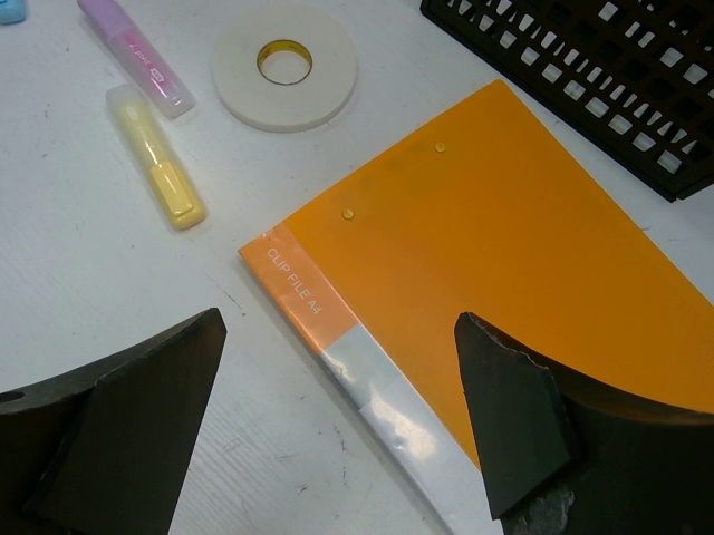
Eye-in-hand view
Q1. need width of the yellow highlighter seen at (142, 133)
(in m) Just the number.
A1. 0.024

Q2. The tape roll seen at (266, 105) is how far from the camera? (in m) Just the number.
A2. 0.321

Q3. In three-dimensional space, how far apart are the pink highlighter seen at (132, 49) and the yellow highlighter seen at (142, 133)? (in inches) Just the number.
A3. 2.6

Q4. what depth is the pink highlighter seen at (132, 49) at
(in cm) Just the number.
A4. 31.5

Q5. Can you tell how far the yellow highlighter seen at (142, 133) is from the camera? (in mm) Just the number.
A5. 305

